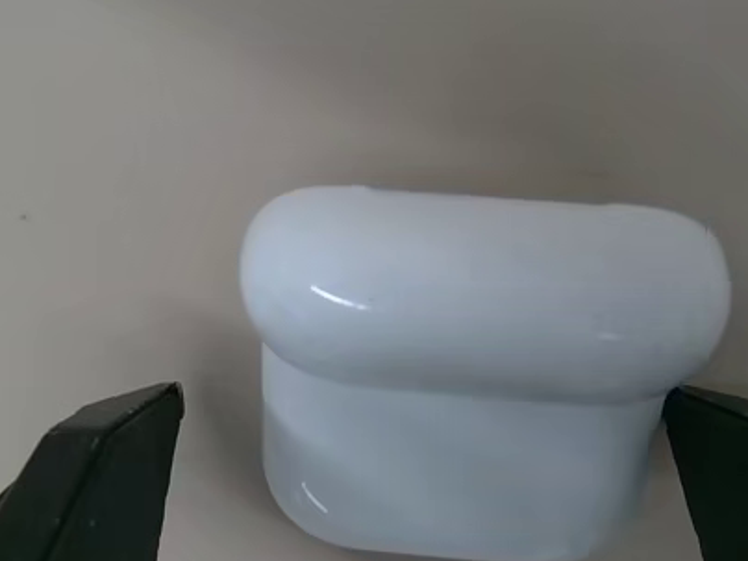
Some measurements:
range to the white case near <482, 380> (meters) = 0.080
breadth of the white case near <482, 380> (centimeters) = 4.7
